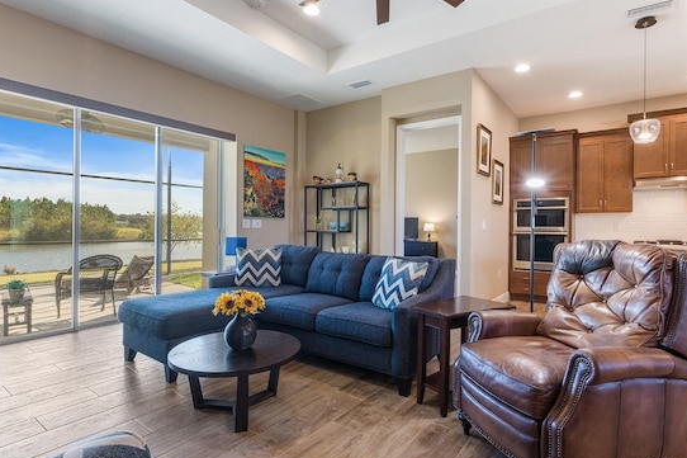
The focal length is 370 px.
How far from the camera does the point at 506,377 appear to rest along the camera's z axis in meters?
1.61

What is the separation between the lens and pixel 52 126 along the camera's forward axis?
3.91 meters

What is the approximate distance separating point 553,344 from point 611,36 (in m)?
3.11

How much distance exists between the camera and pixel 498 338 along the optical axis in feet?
6.64

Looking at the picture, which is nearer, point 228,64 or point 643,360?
point 643,360

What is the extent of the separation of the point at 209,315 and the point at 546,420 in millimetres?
2372

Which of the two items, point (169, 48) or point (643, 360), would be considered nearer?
point (643, 360)

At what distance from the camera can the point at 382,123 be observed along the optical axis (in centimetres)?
496

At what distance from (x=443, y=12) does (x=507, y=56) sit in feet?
2.81

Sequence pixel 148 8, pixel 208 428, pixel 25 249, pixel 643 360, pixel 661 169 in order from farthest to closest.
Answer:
pixel 661 169 > pixel 25 249 > pixel 148 8 > pixel 208 428 > pixel 643 360

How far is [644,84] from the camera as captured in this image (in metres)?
4.48

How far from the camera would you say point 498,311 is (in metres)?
2.12

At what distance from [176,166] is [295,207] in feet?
6.10

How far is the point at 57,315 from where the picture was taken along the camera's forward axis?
398 cm

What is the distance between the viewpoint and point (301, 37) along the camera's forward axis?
4.17m

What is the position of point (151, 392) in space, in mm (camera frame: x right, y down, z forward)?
(-1274, 1090, 2523)

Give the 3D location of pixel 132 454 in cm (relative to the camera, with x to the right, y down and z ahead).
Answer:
(-40, 43, 73)

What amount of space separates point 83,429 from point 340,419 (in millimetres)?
1408

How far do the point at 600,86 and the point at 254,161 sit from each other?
4.74m

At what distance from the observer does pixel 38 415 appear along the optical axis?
225 cm

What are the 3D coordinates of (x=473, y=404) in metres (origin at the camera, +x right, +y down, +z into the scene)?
(0.66, 0.88, 1.83)

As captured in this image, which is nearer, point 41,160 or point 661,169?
point 41,160

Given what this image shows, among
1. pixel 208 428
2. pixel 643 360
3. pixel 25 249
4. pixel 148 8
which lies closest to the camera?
pixel 643 360
